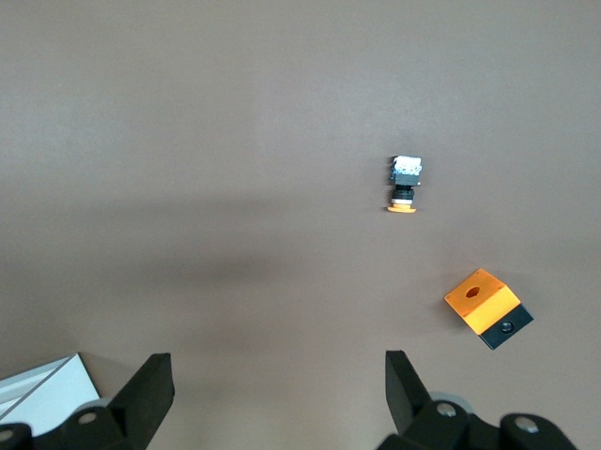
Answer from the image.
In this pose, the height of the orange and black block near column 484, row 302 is 77 mm.
